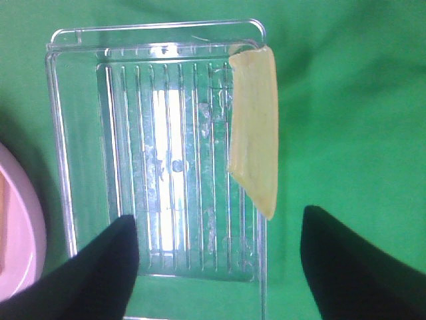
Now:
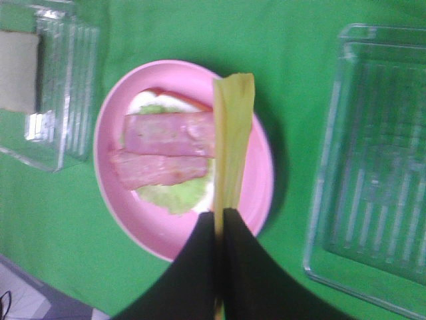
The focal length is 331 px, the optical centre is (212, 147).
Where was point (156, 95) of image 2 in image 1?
out of view
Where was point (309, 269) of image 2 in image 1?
hidden
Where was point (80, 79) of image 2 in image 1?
out of view
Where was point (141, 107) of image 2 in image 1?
out of view
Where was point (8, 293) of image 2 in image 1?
out of view
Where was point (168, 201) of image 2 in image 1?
out of view
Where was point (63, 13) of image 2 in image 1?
out of view
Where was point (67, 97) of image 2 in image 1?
out of view
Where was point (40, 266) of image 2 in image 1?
out of view
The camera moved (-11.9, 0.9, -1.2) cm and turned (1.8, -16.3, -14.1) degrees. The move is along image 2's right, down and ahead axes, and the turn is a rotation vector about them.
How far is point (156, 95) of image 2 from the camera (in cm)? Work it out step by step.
Same point in image 1: out of view, so can't triangulate
Depth ~ 33.8 cm
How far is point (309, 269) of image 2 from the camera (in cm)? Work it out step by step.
Same point in image 1: hidden, so can't triangulate
Depth ~ 31.1 cm
